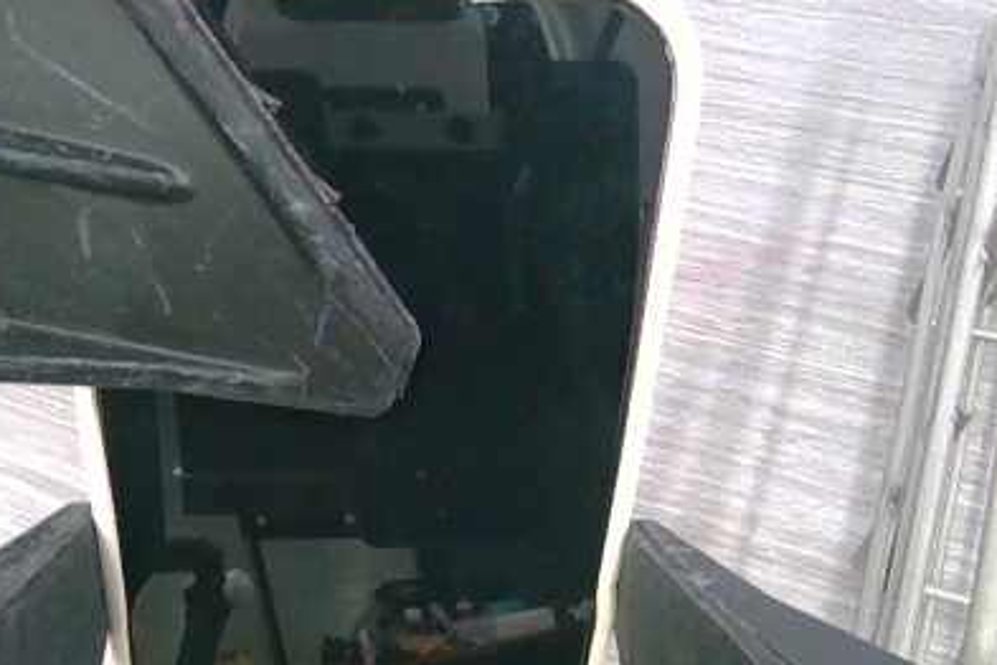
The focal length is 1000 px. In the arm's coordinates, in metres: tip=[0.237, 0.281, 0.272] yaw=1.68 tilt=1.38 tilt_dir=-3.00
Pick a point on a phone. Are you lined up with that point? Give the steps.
Phone: at (516, 351)
Where the gripper would land if lowered vertically: (360, 544)
Offset right in the picture ≈ 0.027 m
Offset up in the picture ≈ 0.014 m
Picture right, in the arm's axes = (cos(yaw), sin(yaw)) = (cos(1.68), sin(1.68)) = (-0.109, 0.994)
Picture up, in the arm's axes = (-sin(yaw), cos(yaw)) = (-0.994, -0.109)
Move = offset right * picture right + offset up * picture up = 0.027 * (-0.109, 0.994) + 0.014 * (-0.994, -0.109) = (-0.017, 0.025) m
New position = tip + move = (0.237, 0.281) + (-0.017, 0.025) = (0.220, 0.306) m
Distance to move = sqrt((-0.017)^2 + 0.025^2) = 0.030 m
Lined up (within 0.02 m)? 0.030 >= 0.02, so no
